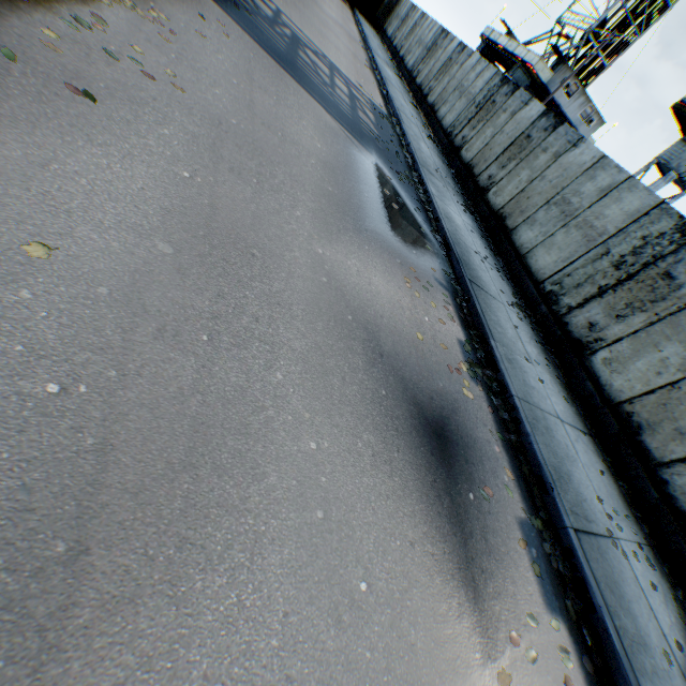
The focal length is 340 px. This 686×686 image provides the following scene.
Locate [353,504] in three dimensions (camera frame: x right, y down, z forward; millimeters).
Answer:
(80, 1265, 2689)

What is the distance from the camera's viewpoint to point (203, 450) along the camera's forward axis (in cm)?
220

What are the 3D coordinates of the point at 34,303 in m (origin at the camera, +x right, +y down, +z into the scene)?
(-1.85, -0.23, 2.06)

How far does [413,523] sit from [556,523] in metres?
2.56

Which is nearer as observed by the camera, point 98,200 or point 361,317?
point 98,200

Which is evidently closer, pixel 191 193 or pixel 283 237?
pixel 191 193

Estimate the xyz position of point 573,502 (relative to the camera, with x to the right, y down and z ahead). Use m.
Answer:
(3.15, 2.17, 4.67)

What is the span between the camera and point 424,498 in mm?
3215

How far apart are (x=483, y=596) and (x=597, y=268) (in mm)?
8007

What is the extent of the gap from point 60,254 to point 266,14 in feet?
37.9

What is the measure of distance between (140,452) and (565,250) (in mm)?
10285

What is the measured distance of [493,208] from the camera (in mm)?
11656

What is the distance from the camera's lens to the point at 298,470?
2.55 metres

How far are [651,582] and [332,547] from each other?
5259 millimetres

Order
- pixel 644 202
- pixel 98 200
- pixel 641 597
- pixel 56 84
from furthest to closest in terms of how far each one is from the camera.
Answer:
pixel 644 202, pixel 641 597, pixel 56 84, pixel 98 200

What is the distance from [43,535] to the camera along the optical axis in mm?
1563

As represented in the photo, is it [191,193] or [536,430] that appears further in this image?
[536,430]

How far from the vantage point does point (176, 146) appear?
149 inches

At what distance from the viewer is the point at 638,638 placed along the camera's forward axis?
12.6ft

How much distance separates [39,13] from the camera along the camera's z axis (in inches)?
140

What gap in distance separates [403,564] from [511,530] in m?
1.82

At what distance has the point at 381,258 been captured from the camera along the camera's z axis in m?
5.56

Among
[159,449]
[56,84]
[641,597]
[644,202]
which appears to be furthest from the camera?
[644,202]
